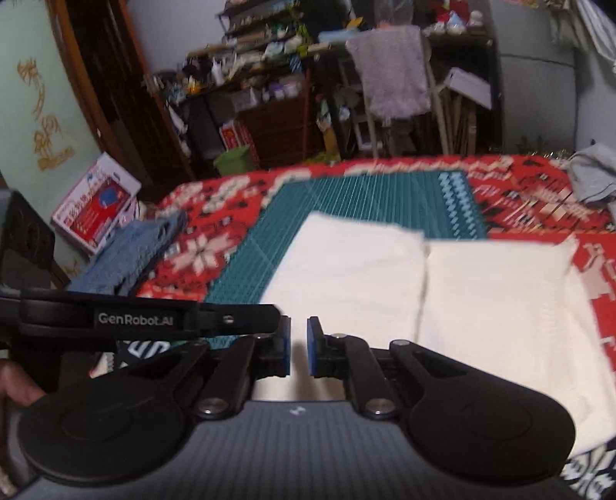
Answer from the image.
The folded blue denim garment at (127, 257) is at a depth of 15.6 in.
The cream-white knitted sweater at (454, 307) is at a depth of 7.7 in.
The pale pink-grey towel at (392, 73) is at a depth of 35.7 in.
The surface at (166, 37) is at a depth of 67.0 in.
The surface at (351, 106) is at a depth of 63.1 in.
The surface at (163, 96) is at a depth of 66.2 in.
